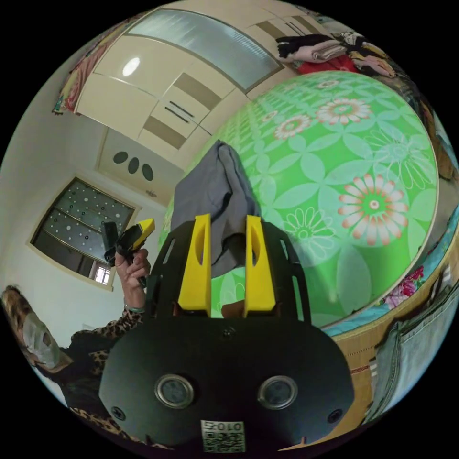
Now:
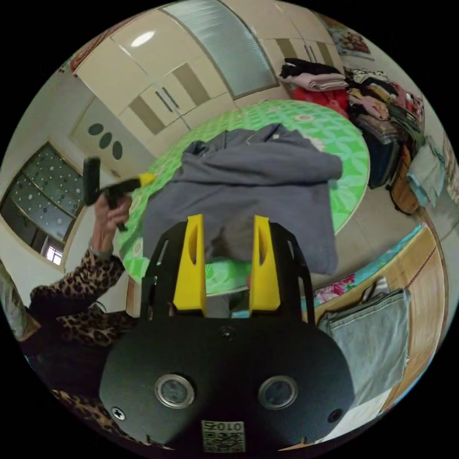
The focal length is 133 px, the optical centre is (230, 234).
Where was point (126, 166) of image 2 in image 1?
[160, 185]
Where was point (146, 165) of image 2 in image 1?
[178, 181]
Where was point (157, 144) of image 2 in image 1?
[183, 157]
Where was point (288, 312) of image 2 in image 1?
on the gripper
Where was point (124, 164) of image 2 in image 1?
[157, 183]
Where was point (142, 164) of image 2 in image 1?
[173, 179]
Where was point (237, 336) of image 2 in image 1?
on the gripper
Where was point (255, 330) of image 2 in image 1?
on the gripper
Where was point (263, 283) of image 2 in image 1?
moved
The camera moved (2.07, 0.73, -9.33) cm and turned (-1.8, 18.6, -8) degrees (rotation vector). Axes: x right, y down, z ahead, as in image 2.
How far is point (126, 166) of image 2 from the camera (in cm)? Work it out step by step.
In image 1: (160, 185)
Lens distortion: too large to triangulate
Depth by eye ≈ 174.0 cm
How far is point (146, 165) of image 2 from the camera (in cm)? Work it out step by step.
In image 1: (178, 181)
Lens distortion: too large to triangulate
Depth by eye ≈ 182.4 cm
